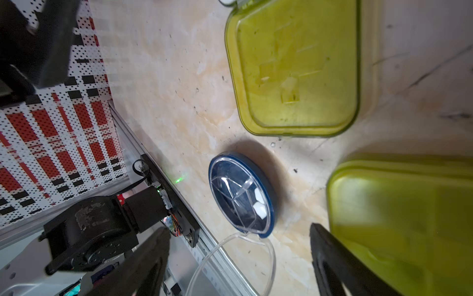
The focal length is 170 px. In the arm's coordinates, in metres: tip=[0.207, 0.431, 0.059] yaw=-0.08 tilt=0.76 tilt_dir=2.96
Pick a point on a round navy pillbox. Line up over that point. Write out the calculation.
Round navy pillbox: pixel (241, 195)
Where the gripper would land: (270, 208)
Error right in the image ~ -0.029 m
Error up in the image ~ -0.005 m (measured in the arm's xy plane; from this camera angle, the point appears above the landing spot)
Image right, in the arm's axes = (cos(yaw), sin(yaw)) = (cos(-0.08), sin(-0.08)) = (0.997, -0.080)
Image up, in the arm's axes = (-sin(yaw), cos(yaw)) = (0.080, 0.997)
Move = error right * image right + error up * image up = -0.029 * (0.997, -0.080) + (-0.005) * (0.080, 0.997) = (-0.029, -0.003) m
New position = tip + move = (0.207, 0.431) + (-0.029, -0.003) = (0.178, 0.428) m
Distance to move = sqrt((-0.029)**2 + (-0.003)**2) = 0.029 m
Lined up before the move (within 0.02 m)? 0.029 >= 0.02, so no
